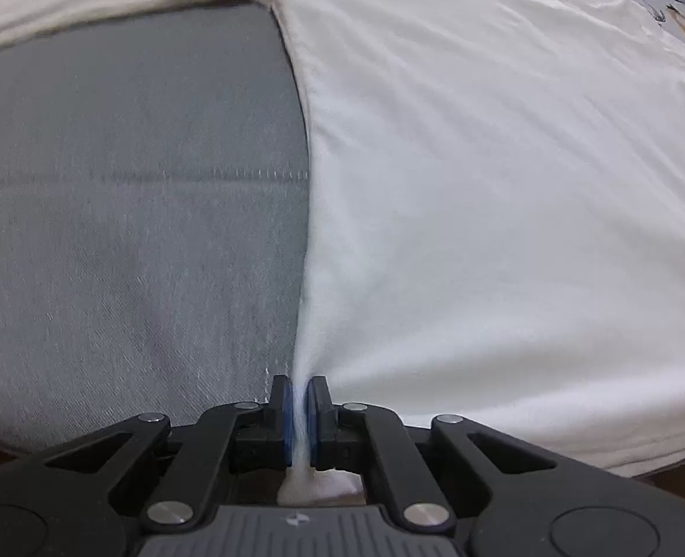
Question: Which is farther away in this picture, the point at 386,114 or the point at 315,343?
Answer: The point at 386,114.

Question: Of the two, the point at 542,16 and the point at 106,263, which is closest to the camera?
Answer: The point at 106,263.

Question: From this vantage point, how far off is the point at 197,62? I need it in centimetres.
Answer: 26.4 cm.

